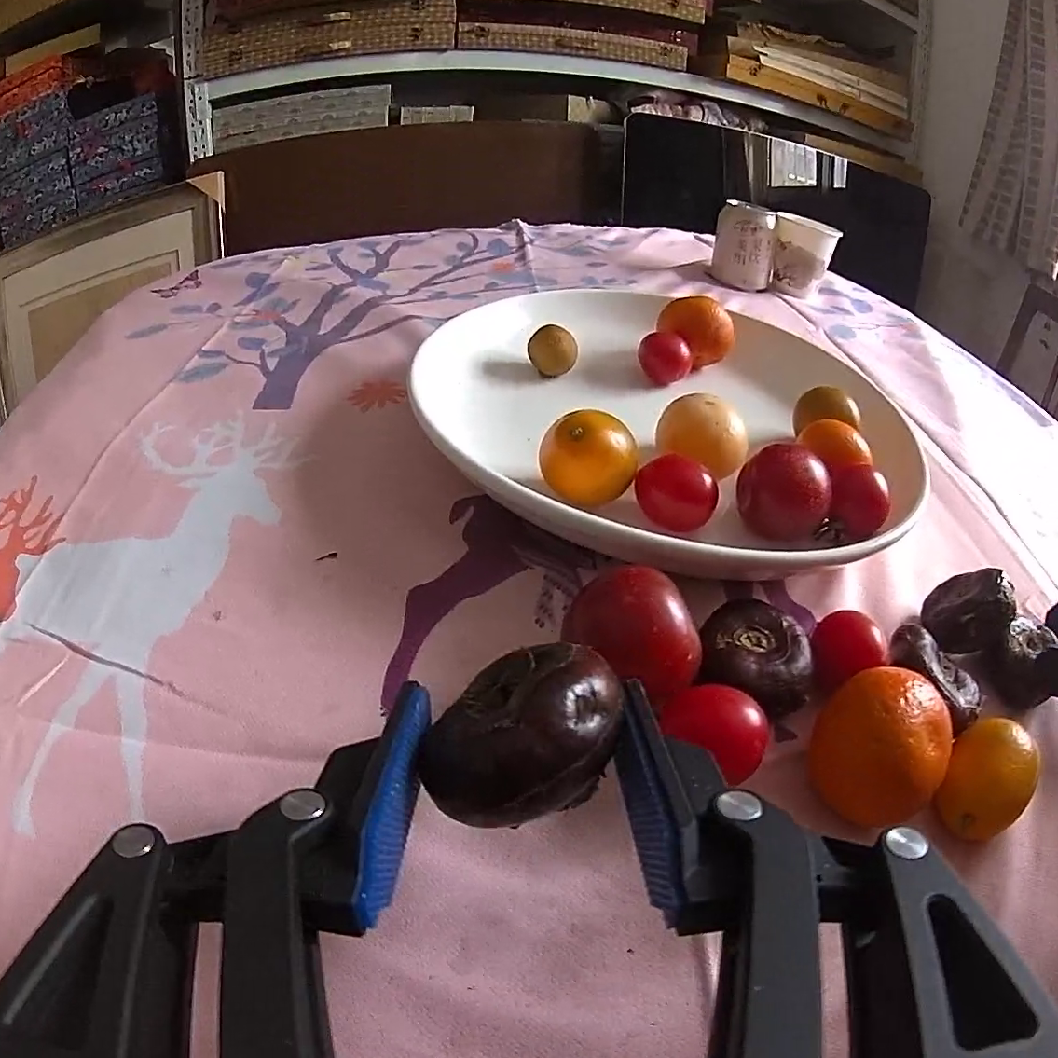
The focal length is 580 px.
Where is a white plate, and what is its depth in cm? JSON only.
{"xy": [482, 404], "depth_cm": 27.3}
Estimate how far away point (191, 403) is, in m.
0.297
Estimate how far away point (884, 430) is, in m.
0.257
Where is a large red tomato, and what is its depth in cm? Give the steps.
Location: (632, 613)
Opposite edges: (585, 586), (698, 667)
Size in the image = √((698 − 585)² + (667 − 586)²) = 139 px
Actual size ≈ 3.9 cm
Distance from the camera = focal length × actual size ÷ size in the image = 580 × 3.9 ÷ 139 = 16.3 cm
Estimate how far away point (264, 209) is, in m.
0.968
